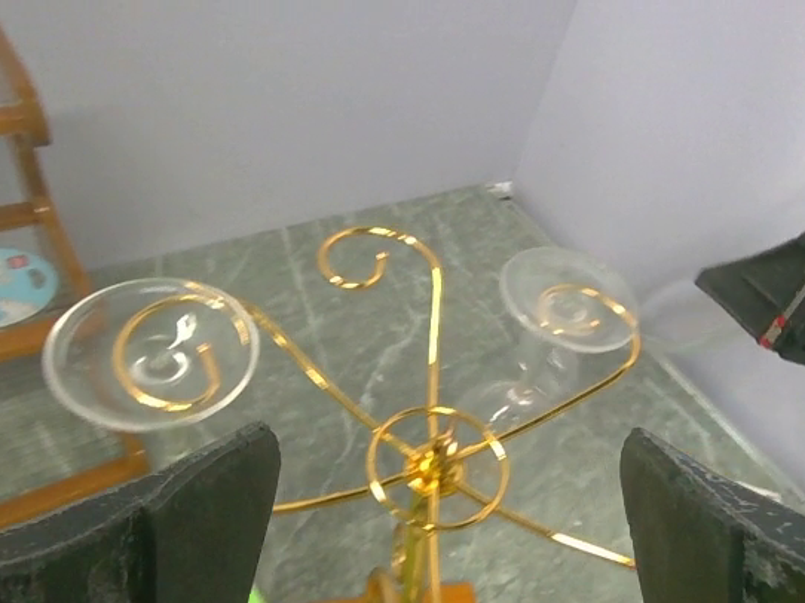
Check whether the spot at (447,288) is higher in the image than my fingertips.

Yes.

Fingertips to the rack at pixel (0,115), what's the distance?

0.372 m.

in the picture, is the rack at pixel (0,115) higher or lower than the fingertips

Higher.

